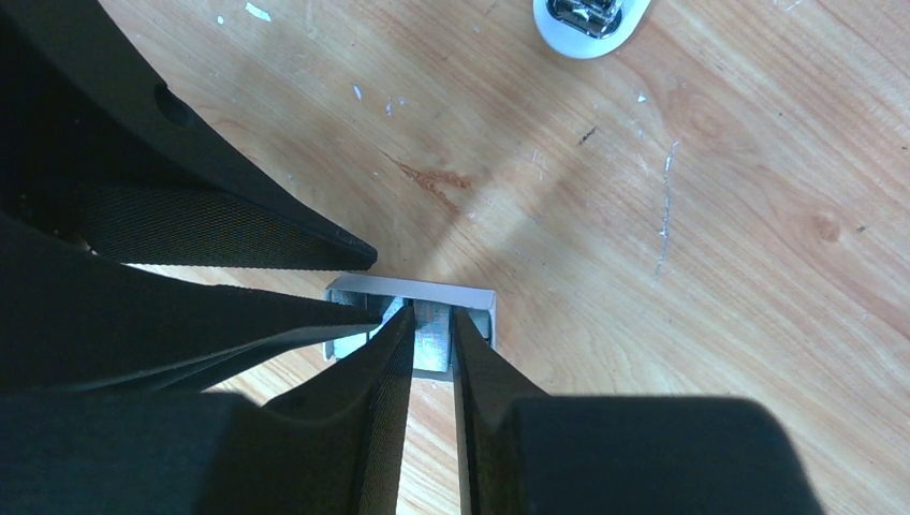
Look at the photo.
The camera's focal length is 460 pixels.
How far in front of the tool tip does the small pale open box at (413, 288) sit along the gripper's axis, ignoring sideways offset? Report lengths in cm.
Approximately 0.9 centimeters.
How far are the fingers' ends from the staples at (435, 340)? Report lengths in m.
Approximately 0.009 meters.
